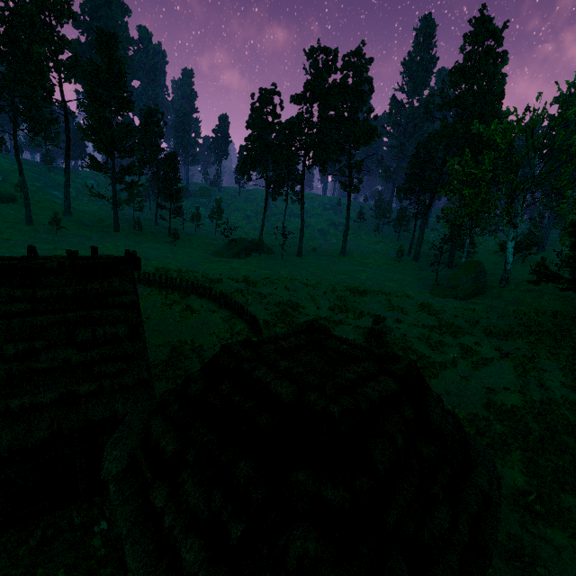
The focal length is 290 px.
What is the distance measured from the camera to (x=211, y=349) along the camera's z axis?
2130 cm

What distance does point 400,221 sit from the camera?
240 ft

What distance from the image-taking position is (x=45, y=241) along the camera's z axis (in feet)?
137

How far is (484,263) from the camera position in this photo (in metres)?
63.5

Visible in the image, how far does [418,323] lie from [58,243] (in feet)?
162

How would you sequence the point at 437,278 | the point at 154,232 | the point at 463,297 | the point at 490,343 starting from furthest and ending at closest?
1. the point at 154,232
2. the point at 437,278
3. the point at 463,297
4. the point at 490,343

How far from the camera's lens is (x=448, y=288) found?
1518 inches

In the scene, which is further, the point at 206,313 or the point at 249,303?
the point at 249,303

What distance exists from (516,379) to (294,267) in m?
32.5

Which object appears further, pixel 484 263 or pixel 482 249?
pixel 482 249

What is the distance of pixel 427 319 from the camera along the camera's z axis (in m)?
29.2

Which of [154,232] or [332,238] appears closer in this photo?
[154,232]

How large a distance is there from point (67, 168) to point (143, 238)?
1951 centimetres

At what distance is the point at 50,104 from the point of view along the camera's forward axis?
46.9 meters

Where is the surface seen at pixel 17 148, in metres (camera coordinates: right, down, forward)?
(-41.20, -21.18, 43.88)

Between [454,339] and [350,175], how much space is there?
40193 millimetres

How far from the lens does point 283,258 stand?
53.3m

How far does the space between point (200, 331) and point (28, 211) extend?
147 ft

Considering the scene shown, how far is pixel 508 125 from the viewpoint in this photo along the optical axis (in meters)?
35.9

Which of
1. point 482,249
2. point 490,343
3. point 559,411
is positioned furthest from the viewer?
point 482,249

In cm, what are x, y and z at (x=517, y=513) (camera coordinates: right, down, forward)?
(759, 747, 954)

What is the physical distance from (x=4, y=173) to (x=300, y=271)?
2838 inches

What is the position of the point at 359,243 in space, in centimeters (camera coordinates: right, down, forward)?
(1793, -1117, 7219)
